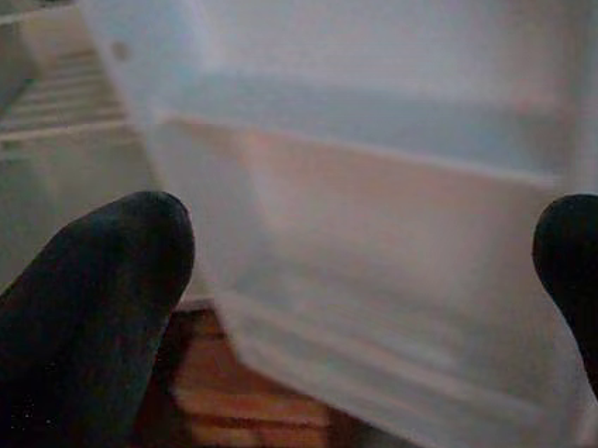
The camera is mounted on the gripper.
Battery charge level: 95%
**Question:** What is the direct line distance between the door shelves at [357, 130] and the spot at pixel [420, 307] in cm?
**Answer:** approximately 22.6 cm

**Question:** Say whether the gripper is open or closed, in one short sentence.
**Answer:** The gripper is open.

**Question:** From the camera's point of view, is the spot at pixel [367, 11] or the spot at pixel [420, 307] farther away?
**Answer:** the spot at pixel [420, 307]

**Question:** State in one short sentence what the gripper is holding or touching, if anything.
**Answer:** The gripper doesn't appear to be holding anything.

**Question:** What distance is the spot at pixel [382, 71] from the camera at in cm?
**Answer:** approximately 36.9 cm

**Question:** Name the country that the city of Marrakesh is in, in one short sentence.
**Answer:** Marrakesh is in Morocco.

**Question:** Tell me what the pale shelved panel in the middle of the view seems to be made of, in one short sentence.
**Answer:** It seems to be made of white plastic.

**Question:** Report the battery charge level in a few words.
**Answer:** 95%

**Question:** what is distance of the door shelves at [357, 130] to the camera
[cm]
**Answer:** approximately 37.6 cm

